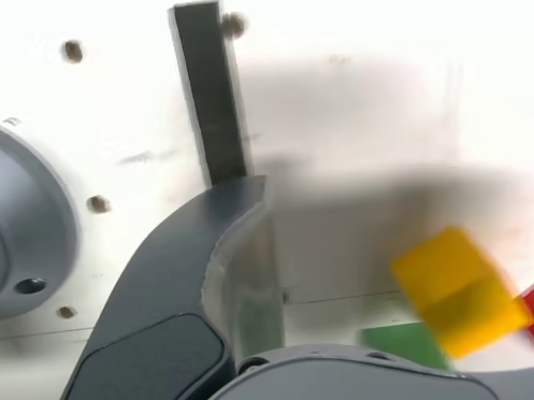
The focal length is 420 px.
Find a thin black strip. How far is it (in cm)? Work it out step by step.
Position in the image: (205, 73)
Edges: (186, 97), (233, 87)
Size in pixels = sqrt((233 - 186)**2 + (97 - 87)**2) = 48 px
Actual size ~ 2.0 cm
Distance = focal length * actual size / size in pixels = 420 * 2.0 / 48 = 17.5 cm
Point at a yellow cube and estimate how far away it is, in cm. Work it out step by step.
Position in the image: (457, 290)
Edges: (426, 242), (492, 340)
Size in pixels = sqrt((492 - 426)**2 + (340 - 242)**2) = 118 px
Actual size ~ 5.4 cm
Distance = focal length * actual size / size in pixels = 420 * 5.4 / 118 = 19.2 cm
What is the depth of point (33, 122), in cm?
17.4
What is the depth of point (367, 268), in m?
0.219
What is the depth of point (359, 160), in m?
0.190
